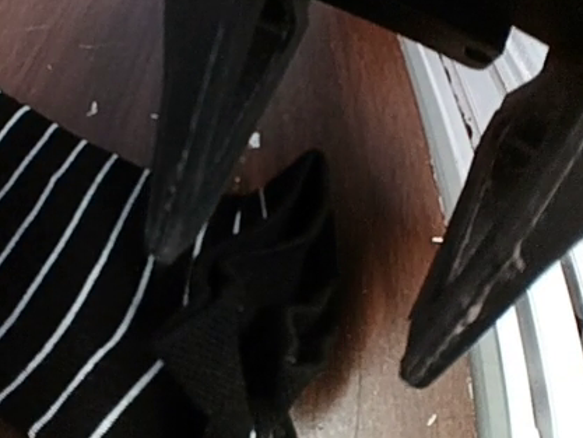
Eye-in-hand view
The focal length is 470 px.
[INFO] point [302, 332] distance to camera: 0.09 m.
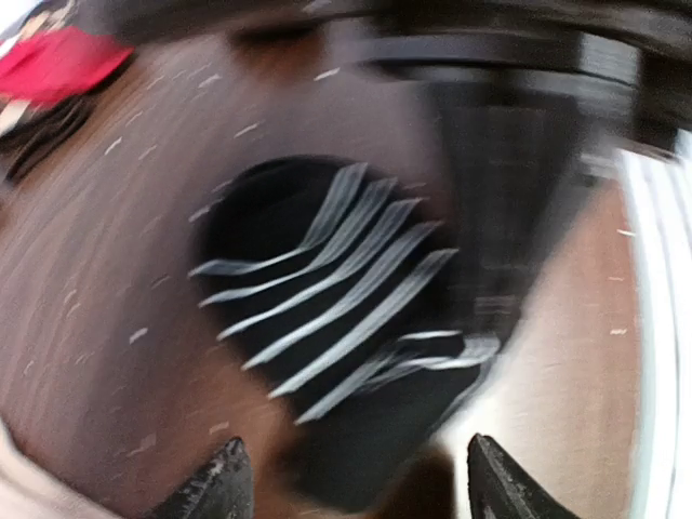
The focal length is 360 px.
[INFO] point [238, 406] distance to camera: 0.11 m.
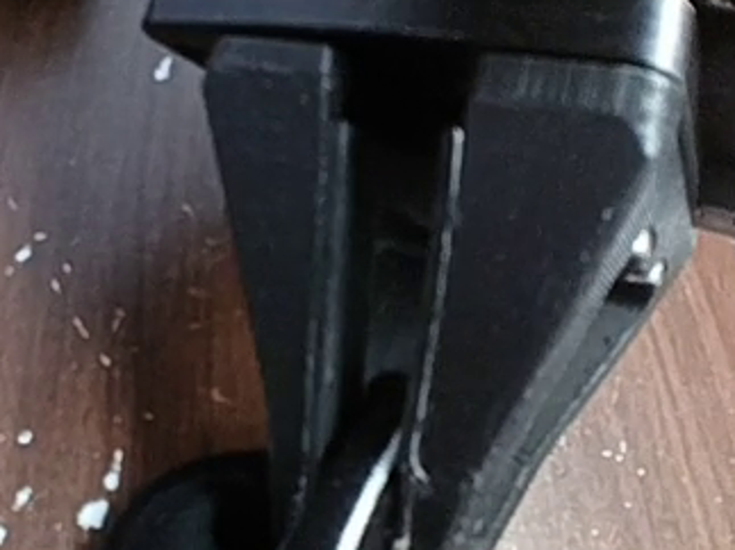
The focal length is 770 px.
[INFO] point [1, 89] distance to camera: 0.15 m.
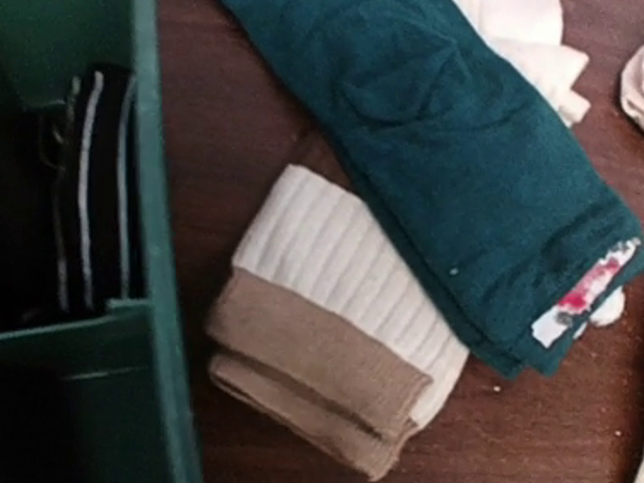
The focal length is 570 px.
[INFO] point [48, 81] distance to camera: 0.19 m.
